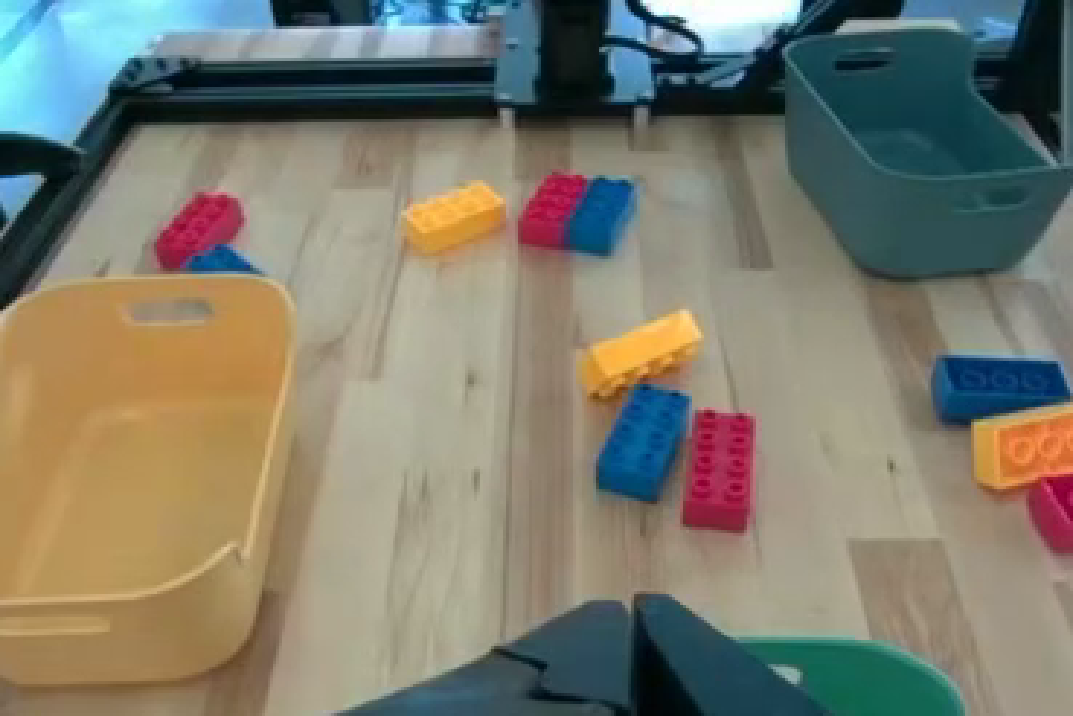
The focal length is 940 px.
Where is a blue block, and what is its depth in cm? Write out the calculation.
Pixel: (984, 388)
Endpoints: (931, 388), (1068, 388)
Apparent span = 1068 − 931 = 137 px
Physical span ≈ 7.1 cm
Distance = focal length × physical span ÷ apparent span = 940 × 7.1 ÷ 137 = 48.7 cm
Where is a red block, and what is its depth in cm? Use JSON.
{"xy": [719, 490], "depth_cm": 44.8}
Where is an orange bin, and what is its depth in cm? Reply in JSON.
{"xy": [68, 542], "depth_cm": 45.1}
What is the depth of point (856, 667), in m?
0.32
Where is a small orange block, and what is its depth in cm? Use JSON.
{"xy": [1048, 440], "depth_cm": 46.1}
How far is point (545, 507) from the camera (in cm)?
46.5
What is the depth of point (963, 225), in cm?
55.5
